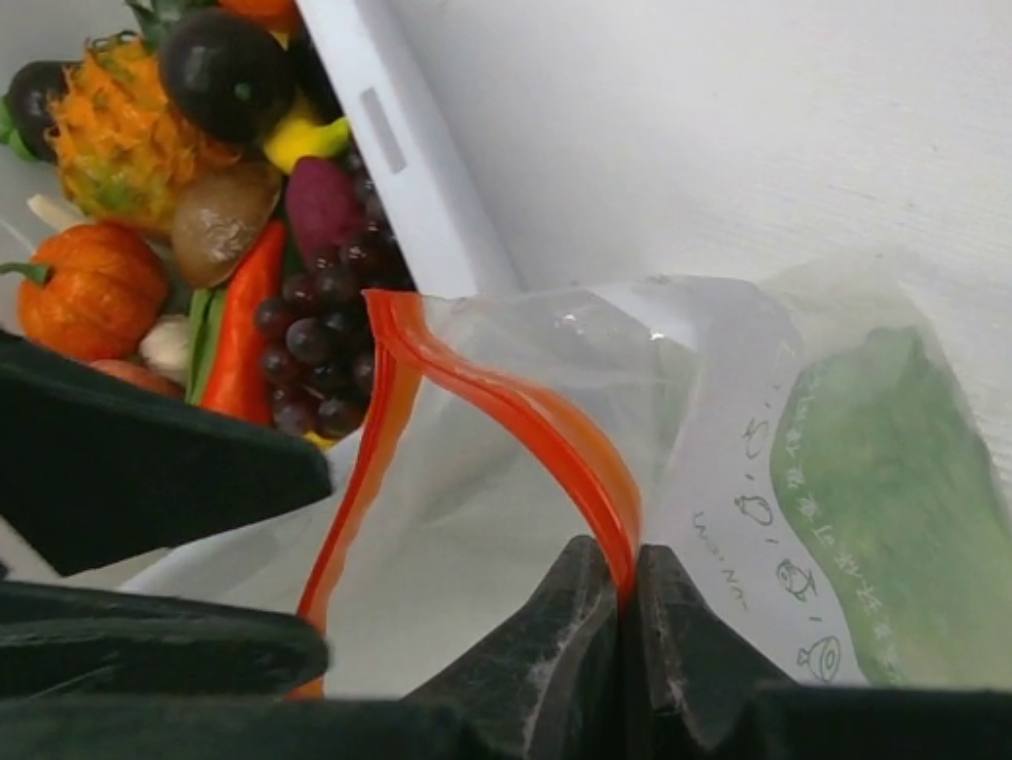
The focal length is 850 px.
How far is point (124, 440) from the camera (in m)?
0.198
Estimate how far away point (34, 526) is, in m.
0.204
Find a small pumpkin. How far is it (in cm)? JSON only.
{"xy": [96, 282], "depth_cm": 44.7}
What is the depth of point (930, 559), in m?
0.328
